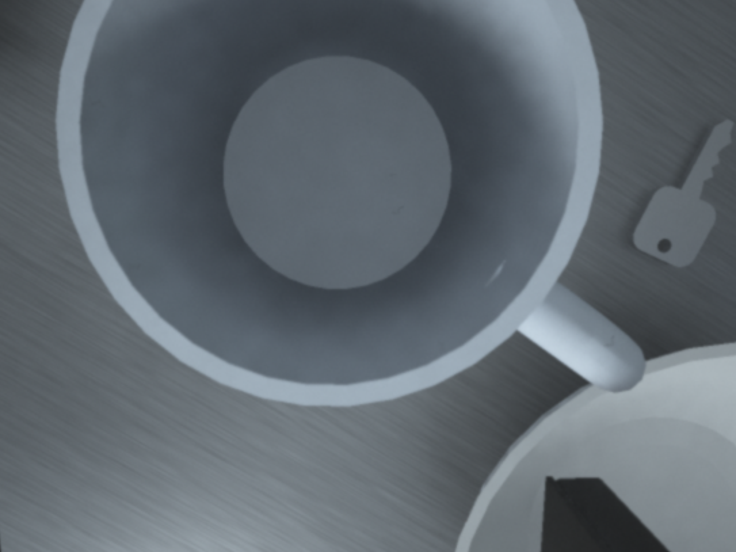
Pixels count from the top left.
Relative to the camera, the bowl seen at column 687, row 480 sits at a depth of 18cm.
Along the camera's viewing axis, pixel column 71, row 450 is 17cm out.
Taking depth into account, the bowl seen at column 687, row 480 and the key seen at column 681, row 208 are 8cm apart.
